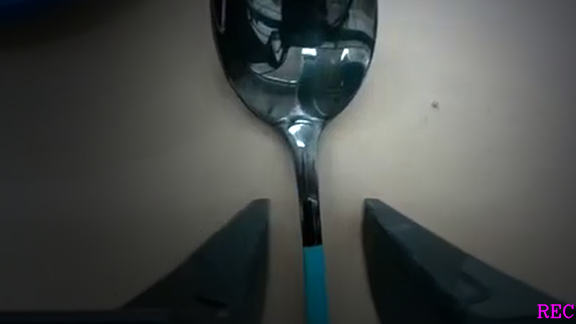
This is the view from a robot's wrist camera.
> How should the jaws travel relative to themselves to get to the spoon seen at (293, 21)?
0.3 inches left, 1.9 inches up and 0.7 inches forward
